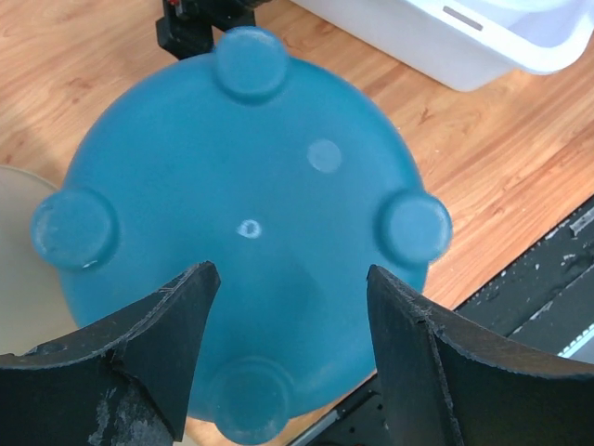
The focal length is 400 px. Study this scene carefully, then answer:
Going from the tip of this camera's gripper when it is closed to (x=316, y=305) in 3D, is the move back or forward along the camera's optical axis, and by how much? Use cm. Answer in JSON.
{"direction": "forward", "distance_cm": 3.8}

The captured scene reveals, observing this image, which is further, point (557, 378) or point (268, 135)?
point (268, 135)

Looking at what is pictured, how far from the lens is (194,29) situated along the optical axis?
1.085 ft

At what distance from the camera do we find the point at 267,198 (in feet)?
0.605

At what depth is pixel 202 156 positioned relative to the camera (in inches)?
7.19

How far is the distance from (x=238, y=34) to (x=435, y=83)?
0.379m

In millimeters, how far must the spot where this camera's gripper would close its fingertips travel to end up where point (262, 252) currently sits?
38

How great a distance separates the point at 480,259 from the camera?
1.579ft

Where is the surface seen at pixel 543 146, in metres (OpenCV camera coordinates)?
(0.306, -0.095, 0.501)

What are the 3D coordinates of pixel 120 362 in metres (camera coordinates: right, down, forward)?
(-0.032, 0.025, 0.070)

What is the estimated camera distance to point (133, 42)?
0.455 meters

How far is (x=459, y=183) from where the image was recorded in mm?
486

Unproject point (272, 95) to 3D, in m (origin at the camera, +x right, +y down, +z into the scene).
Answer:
(-0.011, -0.058, 0.181)

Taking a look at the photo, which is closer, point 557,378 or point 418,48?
point 557,378

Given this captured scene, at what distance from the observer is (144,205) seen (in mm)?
181

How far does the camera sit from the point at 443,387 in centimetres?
7.8

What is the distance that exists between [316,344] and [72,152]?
385 mm

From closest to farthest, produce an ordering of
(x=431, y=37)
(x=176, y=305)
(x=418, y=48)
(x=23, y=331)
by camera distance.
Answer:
1. (x=176, y=305)
2. (x=23, y=331)
3. (x=431, y=37)
4. (x=418, y=48)

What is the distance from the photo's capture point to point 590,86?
514 mm

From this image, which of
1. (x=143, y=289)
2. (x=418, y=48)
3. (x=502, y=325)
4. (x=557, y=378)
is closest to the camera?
(x=557, y=378)

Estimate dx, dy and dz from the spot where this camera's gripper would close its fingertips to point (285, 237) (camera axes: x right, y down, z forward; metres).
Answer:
(-0.001, -0.012, 0.036)

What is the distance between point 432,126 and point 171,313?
45.5 cm

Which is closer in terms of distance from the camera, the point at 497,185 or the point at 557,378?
the point at 557,378

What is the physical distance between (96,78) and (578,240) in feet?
1.982

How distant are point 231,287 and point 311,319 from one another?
4.0 cm

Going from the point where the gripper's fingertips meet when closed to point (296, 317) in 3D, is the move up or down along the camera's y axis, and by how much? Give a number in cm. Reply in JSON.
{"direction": "down", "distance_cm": 2.5}

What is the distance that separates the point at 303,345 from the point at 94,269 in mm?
102
